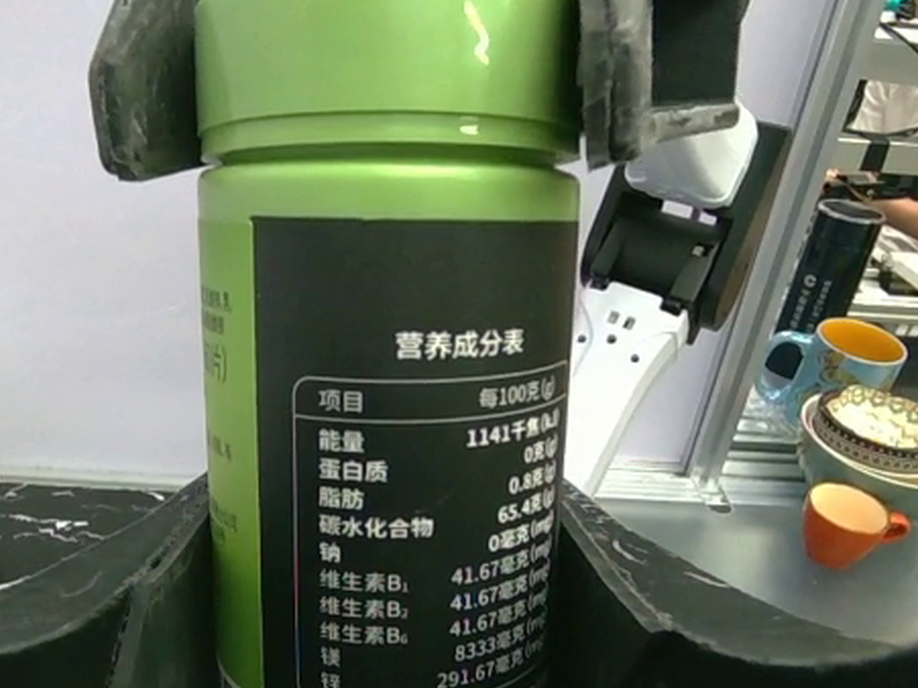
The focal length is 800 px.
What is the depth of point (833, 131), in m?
0.627
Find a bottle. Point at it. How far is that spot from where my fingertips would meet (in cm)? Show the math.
Where the fingertips would meet: pixel (383, 483), depth ~ 14.9 cm
Bottle: pixel (387, 96), depth ~ 8.2 cm
Ahead = object depth - fingertip depth = 8.2 - 14.9 = -6.7 cm
Right of the fingertips ~ 0.1 cm
Down from the fingertips ~ -4.8 cm
Straight-line distance = sqrt(ahead**2 + right**2 + down**2) = sqrt((-6.7)**2 + 0.1**2 + (-4.8)**2) = 8.2 cm
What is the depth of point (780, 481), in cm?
78.6
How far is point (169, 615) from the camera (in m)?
0.096
